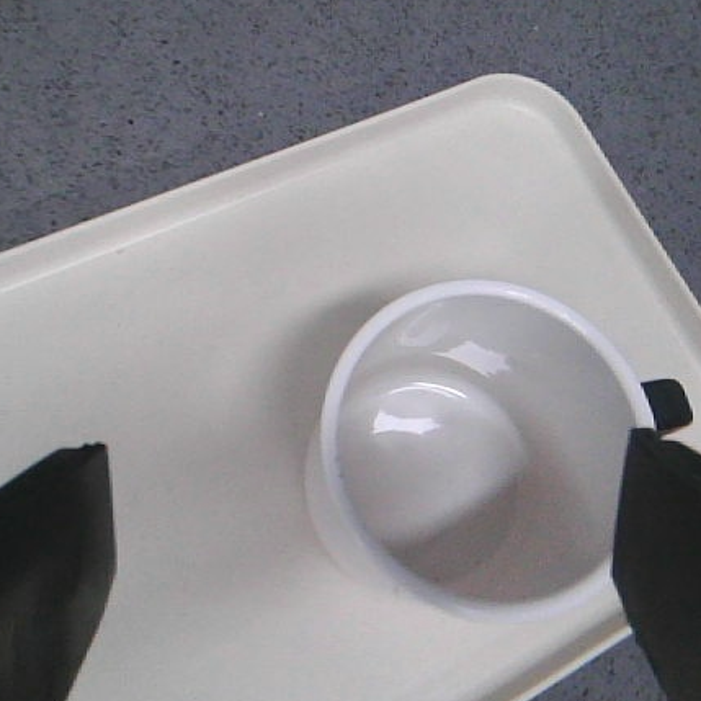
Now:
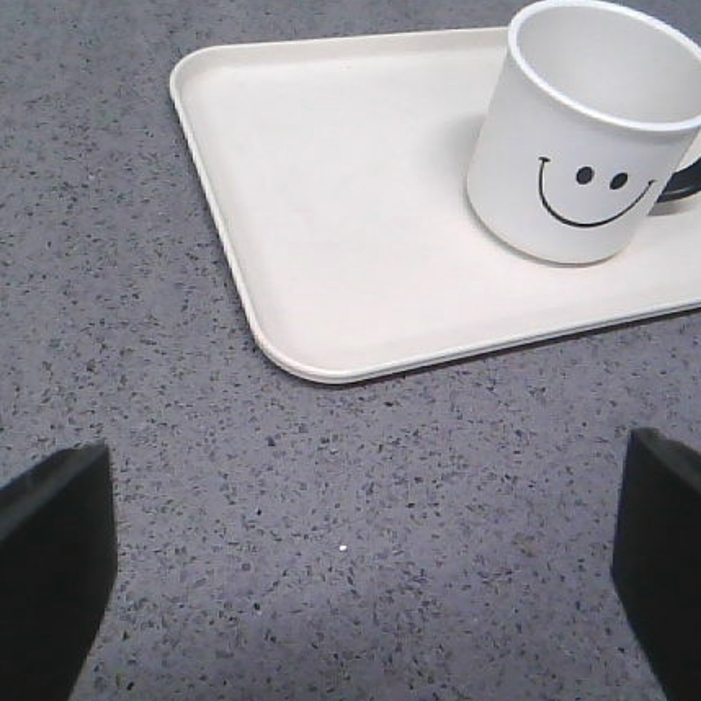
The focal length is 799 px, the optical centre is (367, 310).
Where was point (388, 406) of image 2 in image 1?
out of view
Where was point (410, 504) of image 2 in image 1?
out of view
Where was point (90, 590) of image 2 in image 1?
on the gripper
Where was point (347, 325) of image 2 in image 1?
out of view
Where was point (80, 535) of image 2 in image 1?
on the gripper
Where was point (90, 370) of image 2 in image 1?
out of view
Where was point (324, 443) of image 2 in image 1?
out of view
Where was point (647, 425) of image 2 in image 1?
out of view
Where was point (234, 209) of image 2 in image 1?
out of view
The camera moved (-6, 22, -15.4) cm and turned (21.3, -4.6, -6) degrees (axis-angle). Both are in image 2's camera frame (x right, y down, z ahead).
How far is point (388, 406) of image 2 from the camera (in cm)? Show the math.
Same point in image 1: out of view, so can't triangulate
Depth ≈ 31.8 cm
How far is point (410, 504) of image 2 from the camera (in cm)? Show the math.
Same point in image 1: out of view, so can't triangulate
Depth ≈ 29.3 cm
